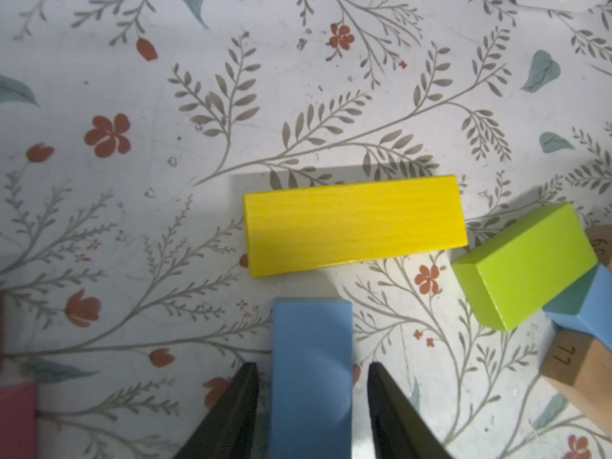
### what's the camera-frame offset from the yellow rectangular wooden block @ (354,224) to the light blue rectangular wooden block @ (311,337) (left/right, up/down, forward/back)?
Left: 1.7 centimeters / down: 3.7 centimeters / back: 0.9 centimeters.

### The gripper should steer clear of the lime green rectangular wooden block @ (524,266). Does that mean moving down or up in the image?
Down.

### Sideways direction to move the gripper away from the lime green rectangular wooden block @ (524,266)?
Left.

